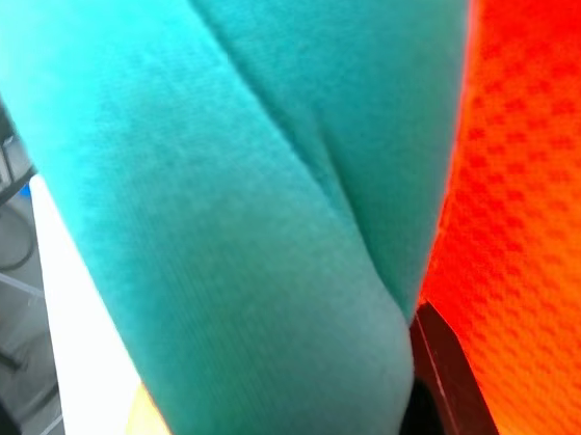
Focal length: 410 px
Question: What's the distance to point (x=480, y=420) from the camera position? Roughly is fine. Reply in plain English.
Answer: Point (x=480, y=420) is at a depth of 6 centimetres.

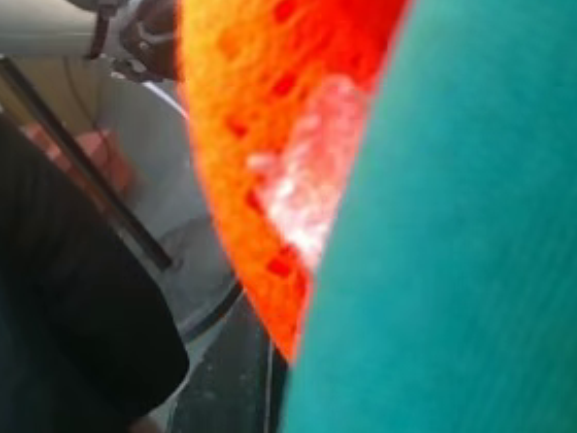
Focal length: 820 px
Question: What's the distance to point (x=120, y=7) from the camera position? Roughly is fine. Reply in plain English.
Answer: Point (x=120, y=7) is at a depth of 34 centimetres.

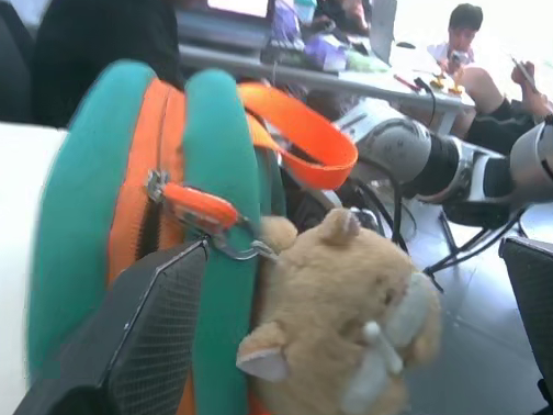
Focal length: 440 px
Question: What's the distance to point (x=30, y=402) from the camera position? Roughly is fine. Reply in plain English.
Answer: Point (x=30, y=402) is at a depth of 5 centimetres.

